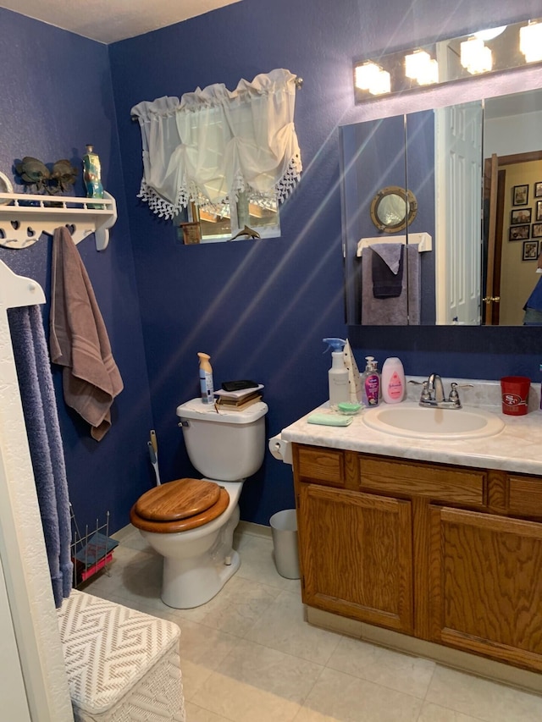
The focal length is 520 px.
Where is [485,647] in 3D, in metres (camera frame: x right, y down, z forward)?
(0.69, 0.91, 1.66)

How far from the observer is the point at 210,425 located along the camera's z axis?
239cm

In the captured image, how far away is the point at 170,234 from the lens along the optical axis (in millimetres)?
2582

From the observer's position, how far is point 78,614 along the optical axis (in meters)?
1.49

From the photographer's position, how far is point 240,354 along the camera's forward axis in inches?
99.7

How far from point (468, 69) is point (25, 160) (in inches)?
67.6

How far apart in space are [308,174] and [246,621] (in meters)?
1.86

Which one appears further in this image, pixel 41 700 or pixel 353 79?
pixel 353 79

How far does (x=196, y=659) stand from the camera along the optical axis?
191 centimetres

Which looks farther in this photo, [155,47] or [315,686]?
[155,47]

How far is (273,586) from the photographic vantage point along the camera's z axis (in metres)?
2.30

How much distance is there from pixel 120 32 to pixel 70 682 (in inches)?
100

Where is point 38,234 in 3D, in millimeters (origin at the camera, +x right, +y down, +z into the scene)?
(-978, -534, 2180)

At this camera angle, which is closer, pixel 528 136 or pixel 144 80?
pixel 528 136

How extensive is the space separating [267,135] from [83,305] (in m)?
1.08

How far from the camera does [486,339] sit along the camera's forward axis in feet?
6.33

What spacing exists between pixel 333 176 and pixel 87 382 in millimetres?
1405

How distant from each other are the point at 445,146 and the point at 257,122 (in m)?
0.81

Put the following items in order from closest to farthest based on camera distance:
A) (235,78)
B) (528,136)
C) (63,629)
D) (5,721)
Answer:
(5,721)
(63,629)
(528,136)
(235,78)

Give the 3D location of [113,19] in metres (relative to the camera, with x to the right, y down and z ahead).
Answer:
(-0.68, -1.46, 2.21)

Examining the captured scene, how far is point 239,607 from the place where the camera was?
218 cm

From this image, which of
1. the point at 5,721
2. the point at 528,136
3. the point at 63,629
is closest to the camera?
the point at 5,721

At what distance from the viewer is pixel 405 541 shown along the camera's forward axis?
172cm
